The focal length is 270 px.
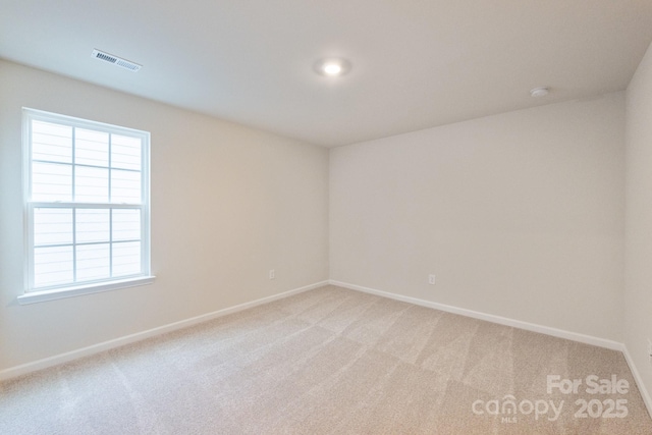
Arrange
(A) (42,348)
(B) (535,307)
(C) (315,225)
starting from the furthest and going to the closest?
(C) (315,225), (B) (535,307), (A) (42,348)

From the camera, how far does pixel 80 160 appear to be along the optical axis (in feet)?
7.92

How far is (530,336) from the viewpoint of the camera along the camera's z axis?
9.02ft

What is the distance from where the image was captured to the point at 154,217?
2787 mm

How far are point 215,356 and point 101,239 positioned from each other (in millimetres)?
1508

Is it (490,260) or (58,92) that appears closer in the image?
(58,92)

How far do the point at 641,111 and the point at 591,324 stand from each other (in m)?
1.90

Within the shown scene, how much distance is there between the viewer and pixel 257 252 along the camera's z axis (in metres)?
3.71

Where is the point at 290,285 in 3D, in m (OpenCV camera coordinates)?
(-0.54, 1.04, 4.16)

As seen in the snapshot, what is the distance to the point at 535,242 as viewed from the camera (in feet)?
9.39

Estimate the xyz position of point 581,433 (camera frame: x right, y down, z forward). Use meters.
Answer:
(1.46, 1.24, 1.56)

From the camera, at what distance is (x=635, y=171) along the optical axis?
6.95 feet

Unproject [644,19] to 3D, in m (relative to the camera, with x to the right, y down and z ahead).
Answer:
(1.81, -1.12, 1.55)

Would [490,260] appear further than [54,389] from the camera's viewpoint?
Yes

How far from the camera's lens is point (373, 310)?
3500 mm

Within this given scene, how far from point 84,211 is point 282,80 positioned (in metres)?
2.10

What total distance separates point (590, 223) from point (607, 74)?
1291mm

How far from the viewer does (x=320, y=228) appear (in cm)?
462

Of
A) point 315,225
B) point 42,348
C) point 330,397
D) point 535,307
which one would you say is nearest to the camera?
point 330,397

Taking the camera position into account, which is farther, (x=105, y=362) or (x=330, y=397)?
(x=105, y=362)

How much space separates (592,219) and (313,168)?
341cm

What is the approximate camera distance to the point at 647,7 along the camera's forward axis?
1452 millimetres

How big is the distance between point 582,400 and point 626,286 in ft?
4.00
